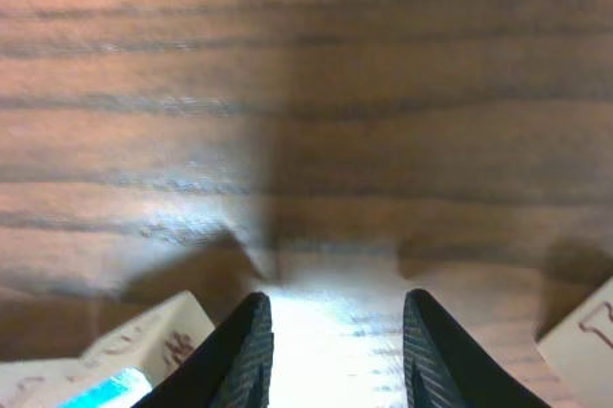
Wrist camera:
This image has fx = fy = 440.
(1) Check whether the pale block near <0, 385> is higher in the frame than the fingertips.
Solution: no
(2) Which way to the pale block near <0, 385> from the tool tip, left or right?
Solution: left
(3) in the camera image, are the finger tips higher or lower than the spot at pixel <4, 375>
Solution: higher
